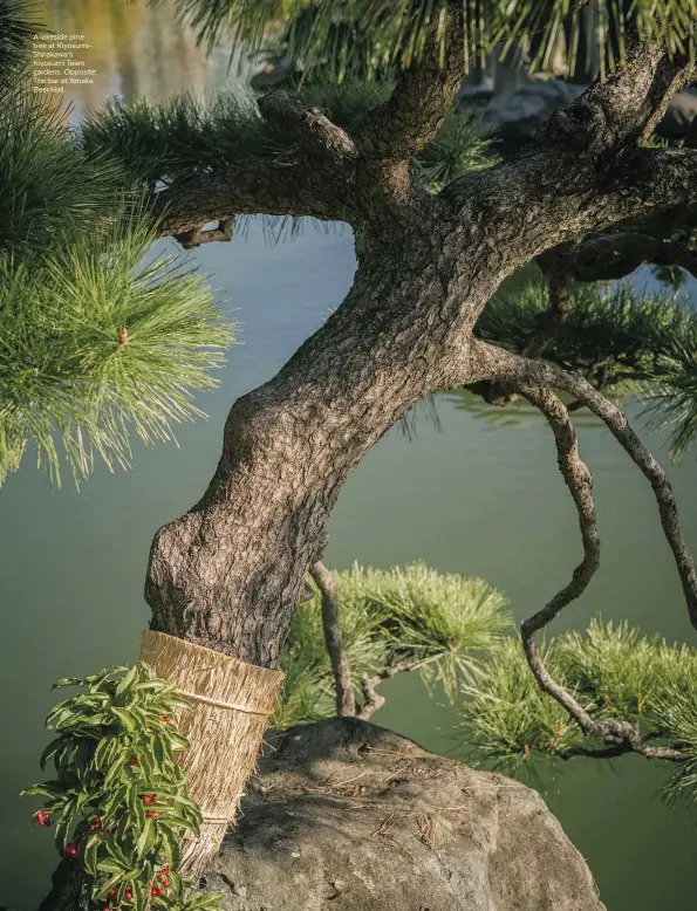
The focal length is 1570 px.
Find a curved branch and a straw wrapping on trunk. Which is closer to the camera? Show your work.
Curved branch: pixel (580, 576), depth ≈ 357.4 cm
Straw wrapping on trunk: pixel (214, 731), depth ≈ 282.3 cm
Depths: 282.3 < 357.4
Answer: straw wrapping on trunk
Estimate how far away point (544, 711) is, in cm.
416.6
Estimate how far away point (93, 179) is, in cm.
315.0
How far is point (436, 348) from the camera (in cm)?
299.1
